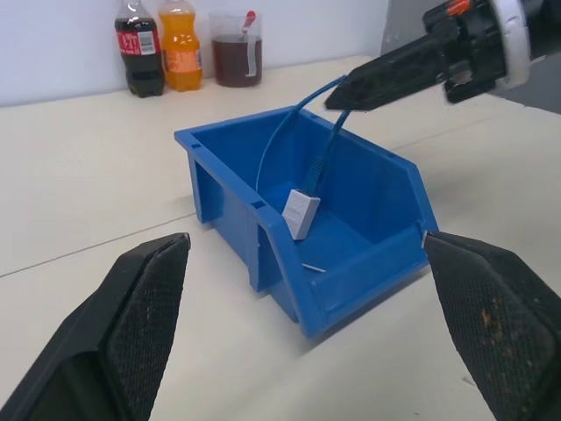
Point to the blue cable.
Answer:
(327, 152)

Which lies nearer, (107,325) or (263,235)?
(107,325)

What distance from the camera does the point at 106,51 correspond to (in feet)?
1.79

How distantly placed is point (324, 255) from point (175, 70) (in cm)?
46.4

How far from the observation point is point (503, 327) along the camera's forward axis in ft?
0.22

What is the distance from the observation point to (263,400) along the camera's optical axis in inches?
7.24

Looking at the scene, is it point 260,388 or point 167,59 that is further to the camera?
point 167,59

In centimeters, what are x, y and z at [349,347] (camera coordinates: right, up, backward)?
(4.2, -8.3, -20.9)

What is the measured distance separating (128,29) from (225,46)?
154 millimetres

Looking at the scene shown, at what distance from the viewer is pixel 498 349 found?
0.07m

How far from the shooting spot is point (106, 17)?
20.64 inches

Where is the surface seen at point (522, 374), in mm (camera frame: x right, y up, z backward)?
(44, -30, -62)

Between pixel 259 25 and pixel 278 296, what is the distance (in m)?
0.54

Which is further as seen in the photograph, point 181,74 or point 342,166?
point 181,74

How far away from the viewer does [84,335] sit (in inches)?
2.30

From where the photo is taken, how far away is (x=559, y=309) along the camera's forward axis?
2.41 inches

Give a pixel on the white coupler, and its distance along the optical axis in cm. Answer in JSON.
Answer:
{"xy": [301, 211], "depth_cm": 27.0}

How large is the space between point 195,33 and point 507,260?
65.4 cm

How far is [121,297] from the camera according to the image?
65 mm
